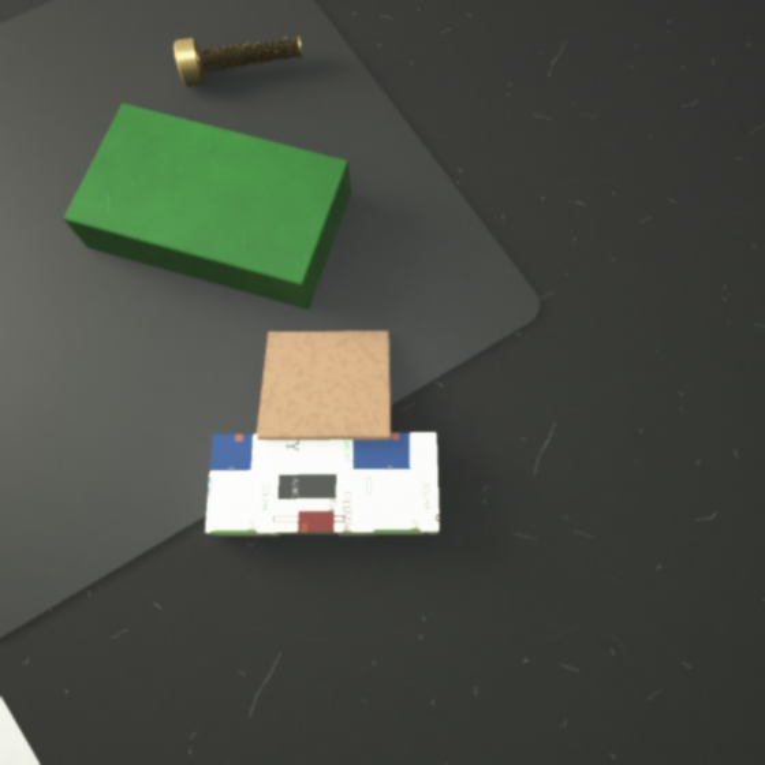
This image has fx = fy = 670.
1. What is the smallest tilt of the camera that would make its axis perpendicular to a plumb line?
About 72°
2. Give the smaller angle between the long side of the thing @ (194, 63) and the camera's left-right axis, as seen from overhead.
About 10°
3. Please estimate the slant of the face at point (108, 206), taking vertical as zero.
About 90°
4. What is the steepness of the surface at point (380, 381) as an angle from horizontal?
About 16°
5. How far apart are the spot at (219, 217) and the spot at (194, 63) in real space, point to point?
About 13.3 cm
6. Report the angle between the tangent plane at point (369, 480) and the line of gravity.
About 90°
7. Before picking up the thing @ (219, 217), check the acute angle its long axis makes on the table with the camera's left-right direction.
About 17°
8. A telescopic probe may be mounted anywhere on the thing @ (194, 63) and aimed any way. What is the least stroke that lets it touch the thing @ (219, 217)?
About 4.4 cm
